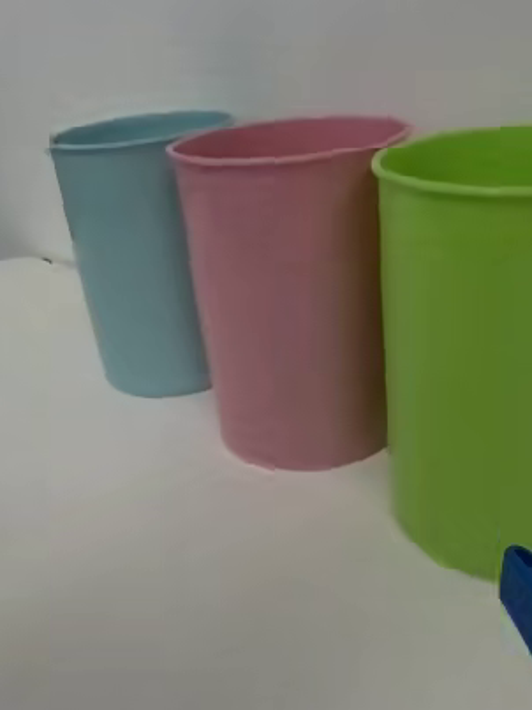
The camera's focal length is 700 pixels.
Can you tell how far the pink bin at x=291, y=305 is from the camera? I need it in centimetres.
44.4 cm

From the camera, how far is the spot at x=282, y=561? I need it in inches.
16.5 in

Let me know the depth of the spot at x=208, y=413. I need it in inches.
23.1 in

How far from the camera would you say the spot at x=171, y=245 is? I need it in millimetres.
547 mm

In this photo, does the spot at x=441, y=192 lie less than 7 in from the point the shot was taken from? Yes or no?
no

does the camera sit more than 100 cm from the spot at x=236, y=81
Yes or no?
no

